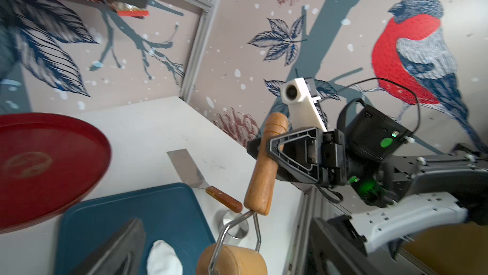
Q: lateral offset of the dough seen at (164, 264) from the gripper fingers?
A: Estimate: 117 millimetres left.
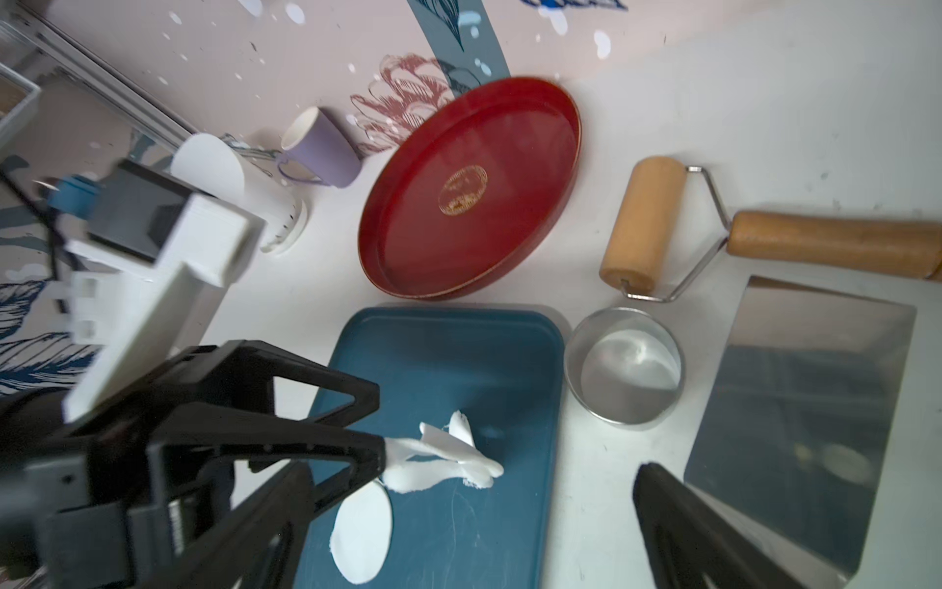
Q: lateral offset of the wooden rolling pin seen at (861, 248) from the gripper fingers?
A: Estimate: 210 millimetres right.
